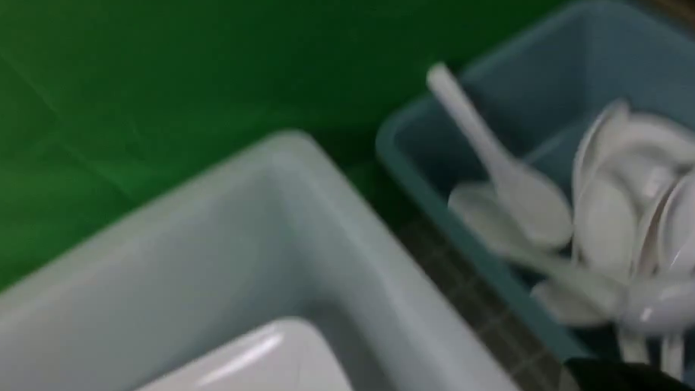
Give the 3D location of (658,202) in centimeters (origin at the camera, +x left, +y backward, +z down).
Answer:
(-21.6, -47.7, 0.5)

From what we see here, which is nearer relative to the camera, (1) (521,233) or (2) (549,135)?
(1) (521,233)

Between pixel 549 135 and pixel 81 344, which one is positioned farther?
pixel 549 135

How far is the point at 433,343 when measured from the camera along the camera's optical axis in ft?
1.14

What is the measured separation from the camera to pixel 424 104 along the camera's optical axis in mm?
536

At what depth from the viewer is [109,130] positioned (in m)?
0.44

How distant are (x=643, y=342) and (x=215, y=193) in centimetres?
29.6

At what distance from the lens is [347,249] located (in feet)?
1.39

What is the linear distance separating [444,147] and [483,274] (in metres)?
0.15

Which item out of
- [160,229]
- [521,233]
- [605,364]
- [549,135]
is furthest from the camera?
[549,135]

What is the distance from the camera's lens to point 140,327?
1.596 feet

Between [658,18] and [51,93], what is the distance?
43.2 centimetres

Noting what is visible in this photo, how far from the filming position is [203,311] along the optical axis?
505mm

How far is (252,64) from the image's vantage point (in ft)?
1.51

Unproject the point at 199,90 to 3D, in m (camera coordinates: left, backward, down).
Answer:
(0.096, -0.452, -0.068)

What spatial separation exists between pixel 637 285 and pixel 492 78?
19.8 cm

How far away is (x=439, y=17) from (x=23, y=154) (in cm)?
29.7

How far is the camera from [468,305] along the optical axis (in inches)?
20.41

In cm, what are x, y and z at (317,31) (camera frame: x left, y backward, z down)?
(2.0, -46.9, -11.0)

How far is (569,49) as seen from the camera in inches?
22.36

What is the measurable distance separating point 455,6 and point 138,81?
0.23m

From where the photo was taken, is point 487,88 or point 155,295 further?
point 487,88

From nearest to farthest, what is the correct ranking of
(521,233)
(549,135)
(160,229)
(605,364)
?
(605,364), (160,229), (521,233), (549,135)
